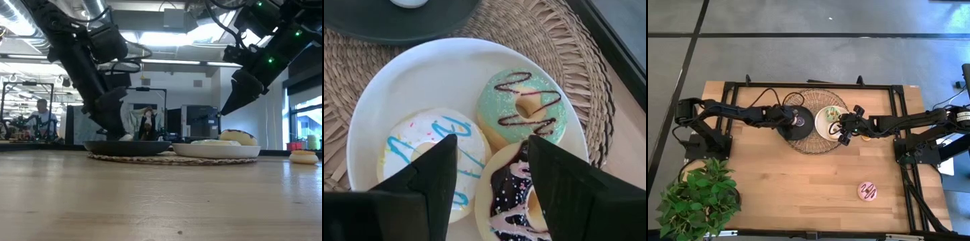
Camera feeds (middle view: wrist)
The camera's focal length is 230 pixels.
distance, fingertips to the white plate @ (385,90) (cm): 12.0
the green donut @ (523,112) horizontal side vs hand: right
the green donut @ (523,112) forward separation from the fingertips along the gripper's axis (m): 0.096
